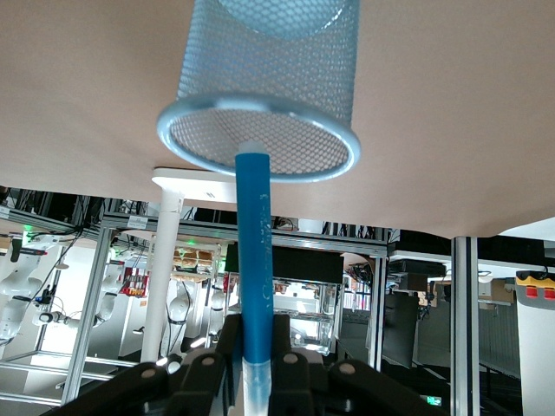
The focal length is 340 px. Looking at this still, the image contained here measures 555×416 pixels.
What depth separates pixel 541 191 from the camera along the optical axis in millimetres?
425

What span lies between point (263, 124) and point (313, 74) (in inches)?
3.04

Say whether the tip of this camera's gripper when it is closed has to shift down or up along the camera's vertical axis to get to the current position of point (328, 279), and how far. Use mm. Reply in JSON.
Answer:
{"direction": "down", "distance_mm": 223}

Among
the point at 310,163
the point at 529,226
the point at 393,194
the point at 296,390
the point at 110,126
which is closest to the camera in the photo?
the point at 296,390

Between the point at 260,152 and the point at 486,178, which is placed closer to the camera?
the point at 260,152

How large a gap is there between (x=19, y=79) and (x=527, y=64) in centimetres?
40.8

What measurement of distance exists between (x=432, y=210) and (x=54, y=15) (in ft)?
1.793

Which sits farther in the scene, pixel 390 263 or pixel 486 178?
pixel 390 263

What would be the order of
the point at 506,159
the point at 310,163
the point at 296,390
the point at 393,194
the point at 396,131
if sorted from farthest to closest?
the point at 393,194 > the point at 506,159 > the point at 396,131 > the point at 310,163 > the point at 296,390

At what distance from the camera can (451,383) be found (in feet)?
2.229

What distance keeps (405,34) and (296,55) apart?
123 mm

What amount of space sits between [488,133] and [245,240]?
0.273 metres

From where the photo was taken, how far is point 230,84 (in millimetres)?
111

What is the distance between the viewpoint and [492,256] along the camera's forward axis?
1334 millimetres

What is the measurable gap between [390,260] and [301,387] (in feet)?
4.932

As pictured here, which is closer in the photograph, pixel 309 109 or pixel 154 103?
pixel 309 109

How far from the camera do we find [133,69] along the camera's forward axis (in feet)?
0.885

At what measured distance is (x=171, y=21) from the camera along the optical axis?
213 millimetres

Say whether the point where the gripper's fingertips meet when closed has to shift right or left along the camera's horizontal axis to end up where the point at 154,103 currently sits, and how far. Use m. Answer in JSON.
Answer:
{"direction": "left", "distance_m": 0.109}

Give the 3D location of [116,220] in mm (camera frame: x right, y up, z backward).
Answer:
(-700, -48, -1434)

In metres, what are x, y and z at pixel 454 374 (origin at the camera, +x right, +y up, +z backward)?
(0.355, -0.335, -0.672)

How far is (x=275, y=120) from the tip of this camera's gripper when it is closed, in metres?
0.113

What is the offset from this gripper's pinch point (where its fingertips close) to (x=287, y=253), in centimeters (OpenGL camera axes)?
(4.4, -12.6, -124.9)

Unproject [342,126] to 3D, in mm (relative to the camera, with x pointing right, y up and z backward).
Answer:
(22, 29, -118)

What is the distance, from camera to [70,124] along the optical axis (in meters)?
0.389

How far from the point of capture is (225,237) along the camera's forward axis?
4.594ft

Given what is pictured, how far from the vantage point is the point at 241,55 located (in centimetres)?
11.4
